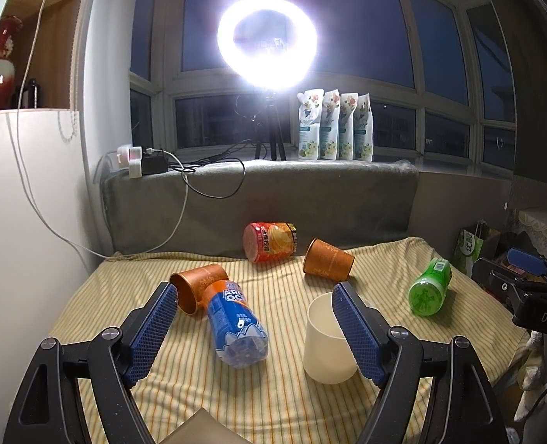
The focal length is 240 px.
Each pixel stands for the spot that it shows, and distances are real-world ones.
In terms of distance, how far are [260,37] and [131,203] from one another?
0.575 m

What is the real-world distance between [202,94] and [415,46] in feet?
4.942

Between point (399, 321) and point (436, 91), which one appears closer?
point (399, 321)

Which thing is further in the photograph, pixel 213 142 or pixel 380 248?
pixel 213 142

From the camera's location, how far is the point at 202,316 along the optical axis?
351 mm

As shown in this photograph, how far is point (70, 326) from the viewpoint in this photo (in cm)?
27.0

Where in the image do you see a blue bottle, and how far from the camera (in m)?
(236, 328), 0.252 m

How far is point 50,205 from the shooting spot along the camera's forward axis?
334mm

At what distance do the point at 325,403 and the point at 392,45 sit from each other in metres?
1.820

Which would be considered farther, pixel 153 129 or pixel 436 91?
pixel 436 91

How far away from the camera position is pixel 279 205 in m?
0.557

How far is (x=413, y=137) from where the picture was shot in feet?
4.518

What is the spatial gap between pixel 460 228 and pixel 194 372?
0.912 meters

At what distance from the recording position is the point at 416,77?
3.941ft

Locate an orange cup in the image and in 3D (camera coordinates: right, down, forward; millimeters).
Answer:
[197,287], at (-113, 100, 341)

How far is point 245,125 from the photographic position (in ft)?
4.119

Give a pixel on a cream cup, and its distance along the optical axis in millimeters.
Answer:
(328,341), 203 millimeters

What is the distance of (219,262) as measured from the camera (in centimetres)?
50.5

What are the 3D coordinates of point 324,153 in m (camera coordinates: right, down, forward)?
(0.165, -0.219, 0.731)

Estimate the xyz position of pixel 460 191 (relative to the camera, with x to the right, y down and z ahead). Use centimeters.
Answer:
(64.1, -10.1, 62.8)
